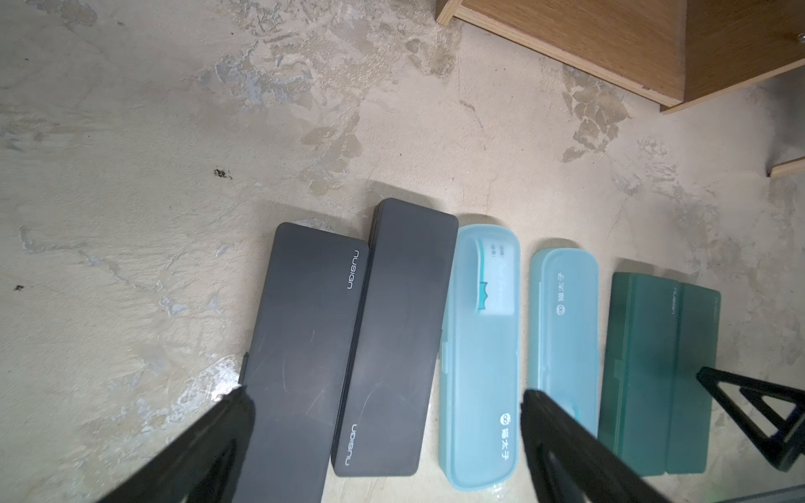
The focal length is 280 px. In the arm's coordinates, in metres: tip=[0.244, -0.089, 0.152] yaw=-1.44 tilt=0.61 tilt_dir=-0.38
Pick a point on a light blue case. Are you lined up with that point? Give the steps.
Light blue case: pixel (563, 302)
Going straight down, the gripper lands at: (339, 328)
Offset right in the picture ≈ 0.218 m
Offset up in the picture ≈ 0.006 m
Picture right, in the arm's axes = (cos(yaw), sin(yaw)) = (cos(-1.44), sin(-1.44)) = (0.130, -0.991)
Picture up, in the arm's axes = (-sin(yaw), cos(yaw)) = (0.991, 0.130)
Move = offset right × picture right + offset up × picture up = 0.218 × (0.130, -0.991) + 0.006 × (0.991, 0.130) = (0.034, -0.215) m
New position = tip + move = (0.244, -0.089) + (0.034, -0.215) = (0.278, -0.304) m
Distance to move = √(0.034² + (-0.215)²) = 0.218 m
Lined up (within 0.02 m)? 0.218 ≥ 0.02, so no
